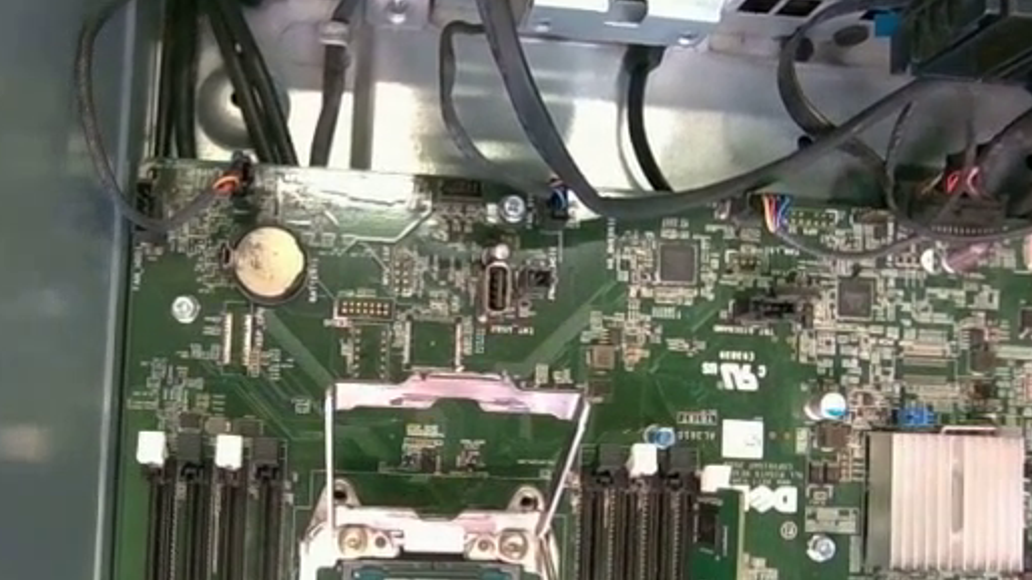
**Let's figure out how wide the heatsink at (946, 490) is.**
~4.7cm

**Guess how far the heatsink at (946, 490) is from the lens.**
~23.9cm

